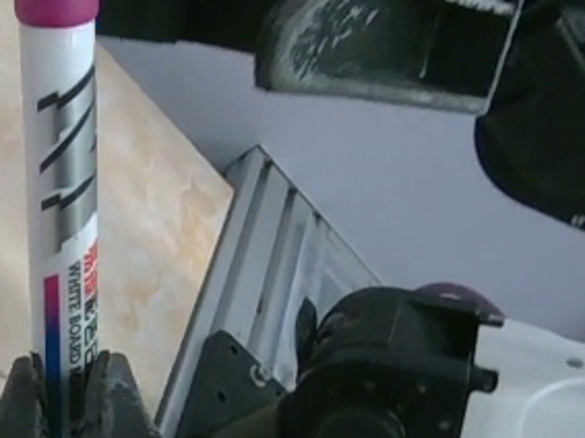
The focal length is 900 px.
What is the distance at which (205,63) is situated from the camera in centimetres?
66.1

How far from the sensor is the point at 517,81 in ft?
0.99

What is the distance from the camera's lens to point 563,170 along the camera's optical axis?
0.31 metres

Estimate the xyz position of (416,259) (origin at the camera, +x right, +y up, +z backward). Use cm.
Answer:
(9.3, -3.3, -75.0)

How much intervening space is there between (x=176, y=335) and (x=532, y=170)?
0.842 feet

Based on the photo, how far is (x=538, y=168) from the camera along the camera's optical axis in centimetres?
31.0

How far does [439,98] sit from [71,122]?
122 millimetres

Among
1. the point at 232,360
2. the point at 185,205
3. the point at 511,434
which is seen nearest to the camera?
the point at 511,434

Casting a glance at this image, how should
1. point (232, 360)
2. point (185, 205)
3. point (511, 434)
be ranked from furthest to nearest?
1. point (185, 205)
2. point (232, 360)
3. point (511, 434)

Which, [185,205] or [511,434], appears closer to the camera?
[511,434]

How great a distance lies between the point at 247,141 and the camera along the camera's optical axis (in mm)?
704

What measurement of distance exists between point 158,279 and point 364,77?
0.34m

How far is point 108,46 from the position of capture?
617 mm

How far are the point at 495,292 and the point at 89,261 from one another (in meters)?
0.66

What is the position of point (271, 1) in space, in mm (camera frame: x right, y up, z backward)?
(-7, 59, -250)

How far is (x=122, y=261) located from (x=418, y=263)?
12.37 inches

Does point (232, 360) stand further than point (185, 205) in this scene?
No

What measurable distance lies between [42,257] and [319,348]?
282mm

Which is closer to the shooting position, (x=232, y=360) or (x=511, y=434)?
(x=511, y=434)

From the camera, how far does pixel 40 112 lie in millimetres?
113

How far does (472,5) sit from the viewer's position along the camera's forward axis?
21.6 centimetres

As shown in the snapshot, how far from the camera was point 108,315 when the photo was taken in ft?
1.53

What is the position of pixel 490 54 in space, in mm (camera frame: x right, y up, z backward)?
(43, 37, -220)
